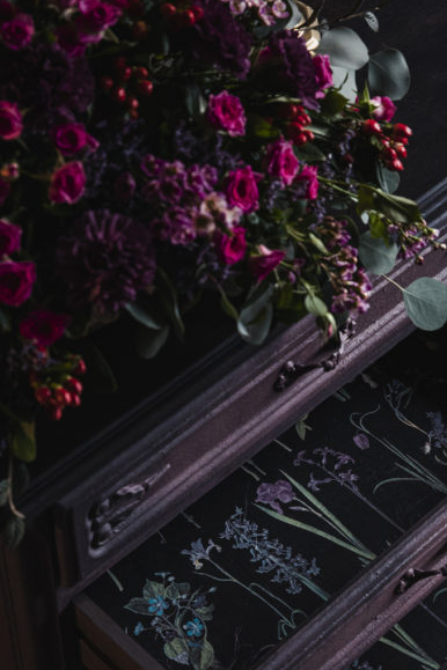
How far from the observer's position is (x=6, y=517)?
1010 mm

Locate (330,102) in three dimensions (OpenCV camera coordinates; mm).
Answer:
(85, -185, 1120)

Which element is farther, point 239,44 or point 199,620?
point 199,620

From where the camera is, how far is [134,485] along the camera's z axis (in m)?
1.11

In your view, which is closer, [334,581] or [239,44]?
[239,44]

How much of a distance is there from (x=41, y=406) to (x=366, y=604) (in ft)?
1.17

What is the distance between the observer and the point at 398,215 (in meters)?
1.11

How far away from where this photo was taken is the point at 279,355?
3.85ft

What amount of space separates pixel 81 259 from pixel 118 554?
33 cm

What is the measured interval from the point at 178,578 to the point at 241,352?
25 cm

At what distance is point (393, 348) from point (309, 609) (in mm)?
340

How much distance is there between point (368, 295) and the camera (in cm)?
122

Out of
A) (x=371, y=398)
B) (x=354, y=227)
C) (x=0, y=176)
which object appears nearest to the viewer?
(x=0, y=176)

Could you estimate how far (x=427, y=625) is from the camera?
1.39 meters

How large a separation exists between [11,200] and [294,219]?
235mm

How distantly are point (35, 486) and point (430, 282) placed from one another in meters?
0.39

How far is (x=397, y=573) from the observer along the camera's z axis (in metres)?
1.21

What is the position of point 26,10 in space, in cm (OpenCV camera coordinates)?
(-14, -22, 97)

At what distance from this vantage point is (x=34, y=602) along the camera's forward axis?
3.78 ft

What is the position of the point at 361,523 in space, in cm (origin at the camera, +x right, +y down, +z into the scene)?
(13, 18, 133)

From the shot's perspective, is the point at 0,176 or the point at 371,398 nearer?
the point at 0,176

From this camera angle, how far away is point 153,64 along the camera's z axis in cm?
102

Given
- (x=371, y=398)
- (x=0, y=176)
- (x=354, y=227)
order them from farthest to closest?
(x=371, y=398), (x=354, y=227), (x=0, y=176)
